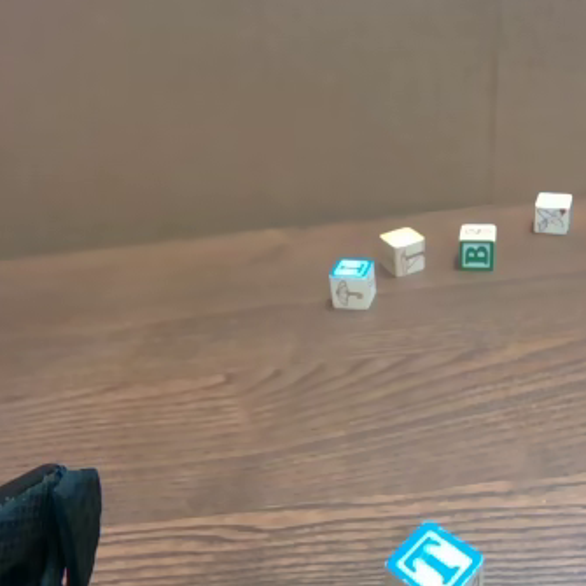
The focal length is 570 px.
### If the blue-faced cube at 432,583 and the green-marked cube at 476,233 swapped places, would the blue-faced cube at 432,583 end up closer to the camera than it is now?
No.

### Which direction, right or left, would you tug the blue-faced cube at 432,583 to get it nearer the middle of the image?
Left.

### Someone ordered these by distance from the lens, farthest first: the blue-faced cube at 432,583, then the green-marked cube at 476,233. Is that correct or wrong?
Wrong.

### If a marble started at the blue-faced cube at 432,583 and rolled straight toward the right edge of the photo, would it cross the photo's centre line?
No.

